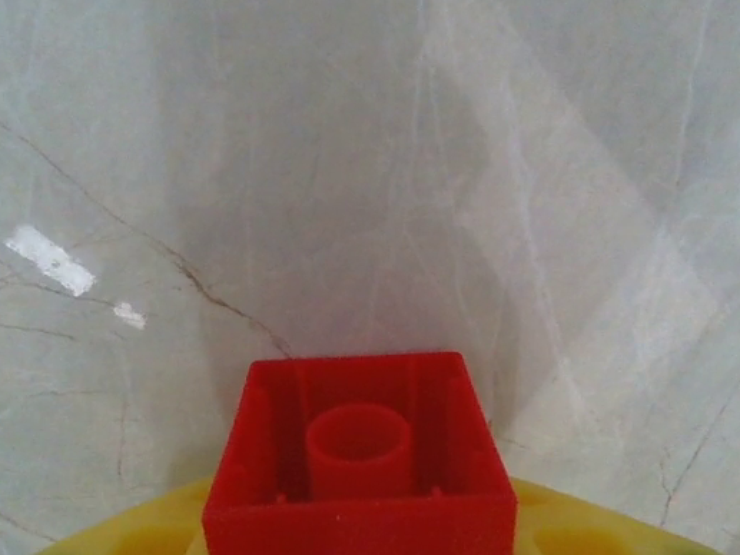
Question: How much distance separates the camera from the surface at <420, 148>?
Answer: 7.5 centimeters

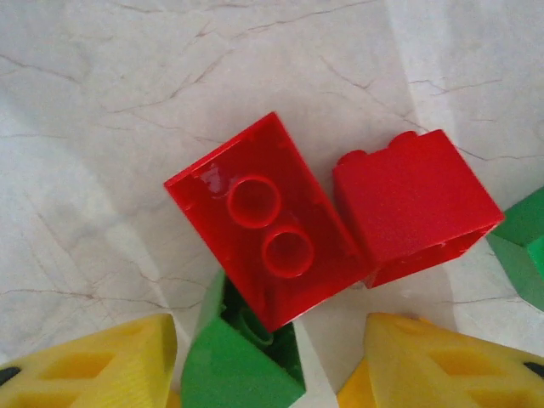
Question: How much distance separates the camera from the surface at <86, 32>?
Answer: 9.2 centimeters

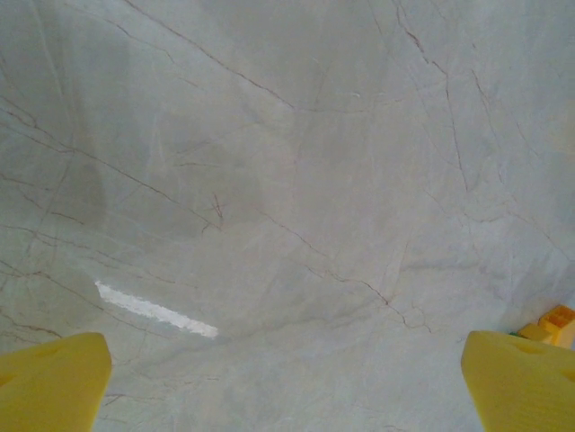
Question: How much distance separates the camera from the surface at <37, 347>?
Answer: 8.0 centimeters

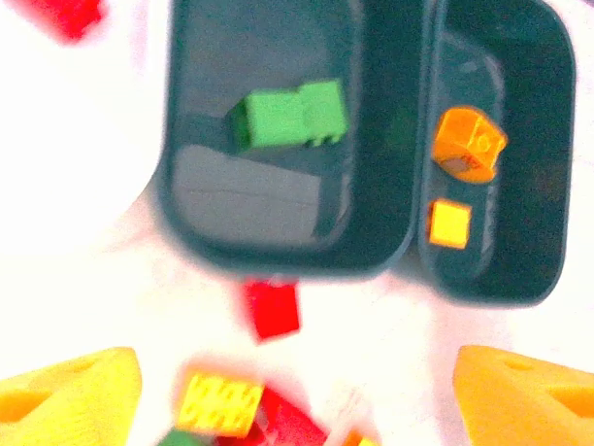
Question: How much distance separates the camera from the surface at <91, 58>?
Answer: 22.2 centimeters

